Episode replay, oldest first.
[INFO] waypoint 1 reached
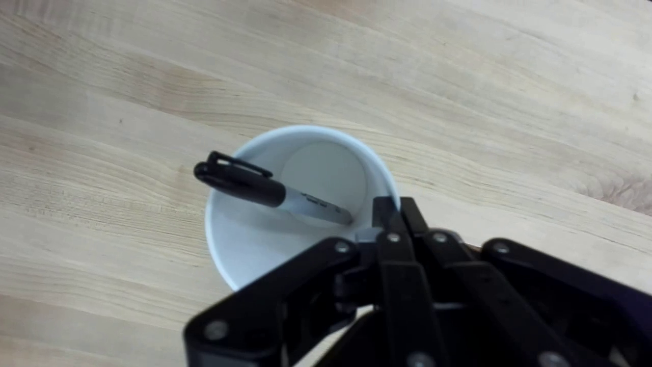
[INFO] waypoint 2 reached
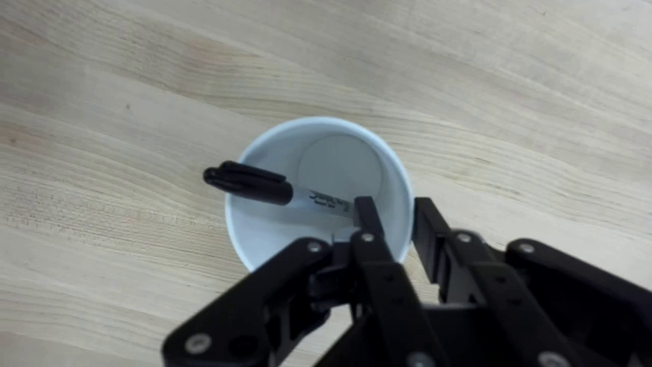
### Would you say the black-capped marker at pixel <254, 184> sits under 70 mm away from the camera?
No

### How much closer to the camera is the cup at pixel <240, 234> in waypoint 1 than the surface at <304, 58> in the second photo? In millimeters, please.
75 mm

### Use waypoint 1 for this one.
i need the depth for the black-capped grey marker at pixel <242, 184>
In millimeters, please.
155 mm

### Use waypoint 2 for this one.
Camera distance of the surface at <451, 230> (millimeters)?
135 mm

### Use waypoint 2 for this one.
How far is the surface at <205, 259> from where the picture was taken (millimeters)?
287 mm

